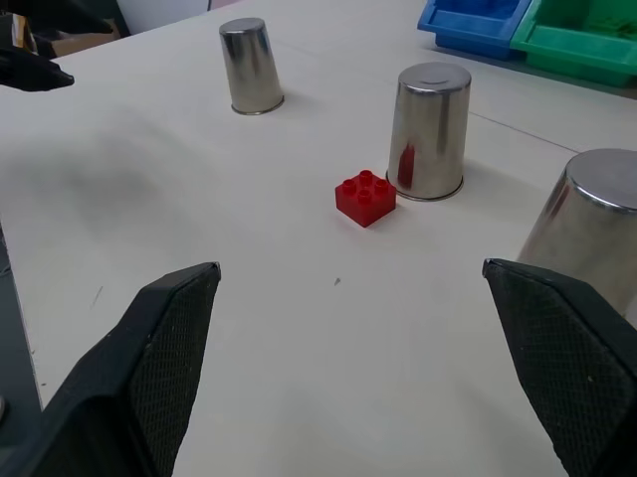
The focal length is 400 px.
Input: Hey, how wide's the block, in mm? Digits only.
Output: 40
